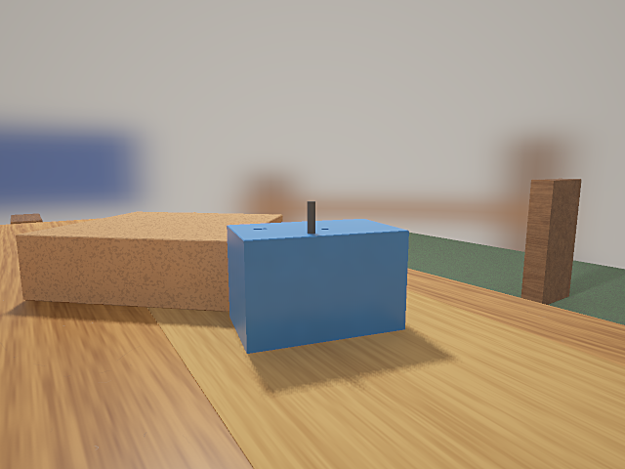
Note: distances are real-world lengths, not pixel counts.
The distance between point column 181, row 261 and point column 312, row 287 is 5 in.
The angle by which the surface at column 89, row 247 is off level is 90°.
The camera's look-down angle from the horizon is 9°.
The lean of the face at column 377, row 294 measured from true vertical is 0°.
